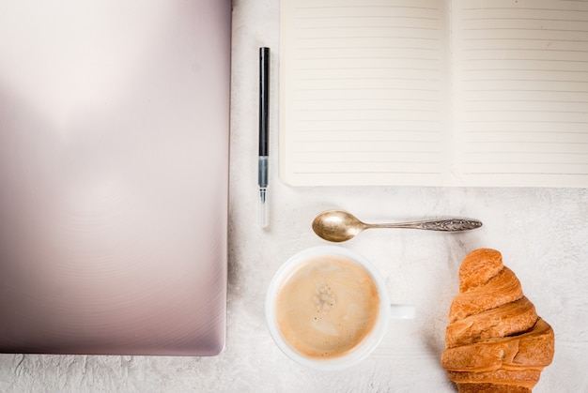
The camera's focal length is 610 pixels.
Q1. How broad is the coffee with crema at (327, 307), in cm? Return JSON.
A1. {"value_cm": 7.9}

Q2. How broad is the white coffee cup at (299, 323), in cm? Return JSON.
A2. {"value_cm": 9.1}

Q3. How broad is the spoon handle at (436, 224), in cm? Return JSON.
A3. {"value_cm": 0.8}

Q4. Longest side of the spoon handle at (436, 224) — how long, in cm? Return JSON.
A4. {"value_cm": 8.8}

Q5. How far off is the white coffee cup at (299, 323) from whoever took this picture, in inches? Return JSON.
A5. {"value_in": 17.8}

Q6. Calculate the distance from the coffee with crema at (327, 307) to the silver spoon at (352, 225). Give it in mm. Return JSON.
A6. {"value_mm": 67}

